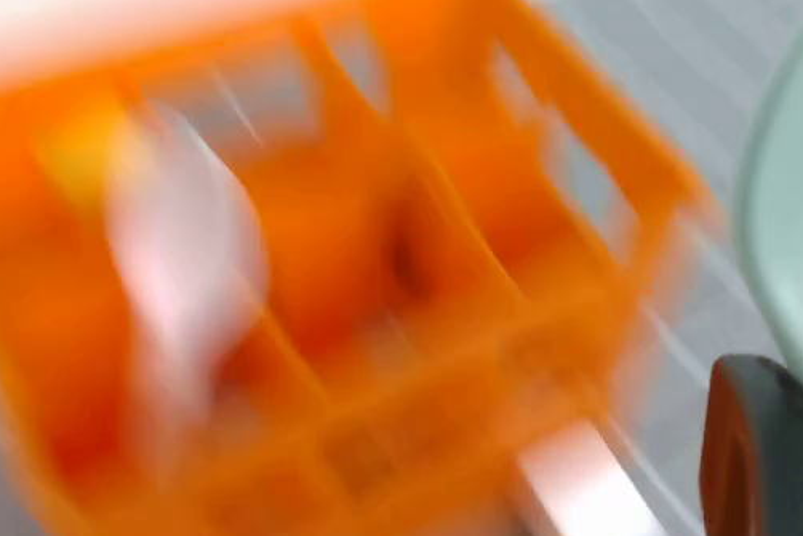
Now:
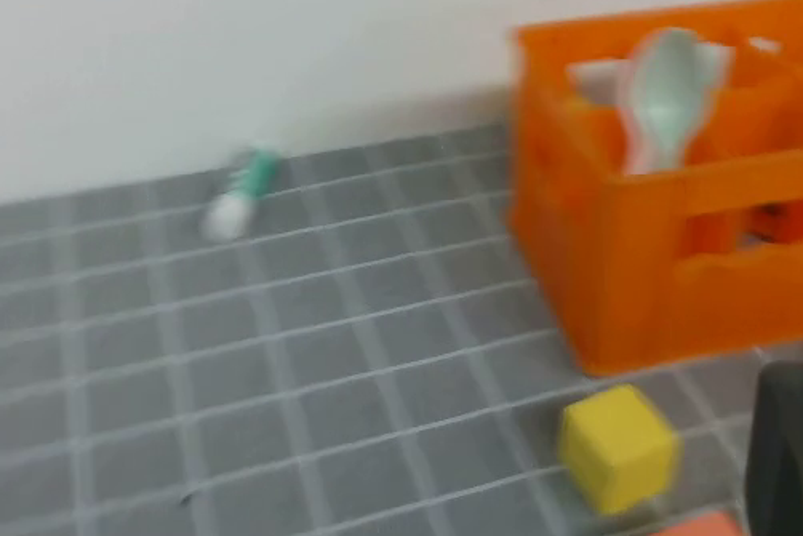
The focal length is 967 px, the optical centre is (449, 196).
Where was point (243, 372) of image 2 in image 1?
out of view
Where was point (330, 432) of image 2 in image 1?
out of view
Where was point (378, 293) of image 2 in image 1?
out of view
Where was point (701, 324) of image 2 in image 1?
out of view
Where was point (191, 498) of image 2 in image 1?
out of view
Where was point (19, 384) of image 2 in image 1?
out of view
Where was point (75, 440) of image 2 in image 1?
out of view
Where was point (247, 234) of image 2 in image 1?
out of view
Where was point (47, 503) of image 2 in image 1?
out of view
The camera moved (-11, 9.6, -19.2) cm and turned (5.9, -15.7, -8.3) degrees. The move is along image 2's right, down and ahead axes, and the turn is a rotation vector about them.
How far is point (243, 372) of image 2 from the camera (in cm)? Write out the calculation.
Same point in image 1: out of view, so can't triangulate
Estimated depth ≈ 46.8 cm
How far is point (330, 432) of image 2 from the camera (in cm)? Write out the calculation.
Same point in image 1: out of view, so can't triangulate
Estimated depth ≈ 44.3 cm
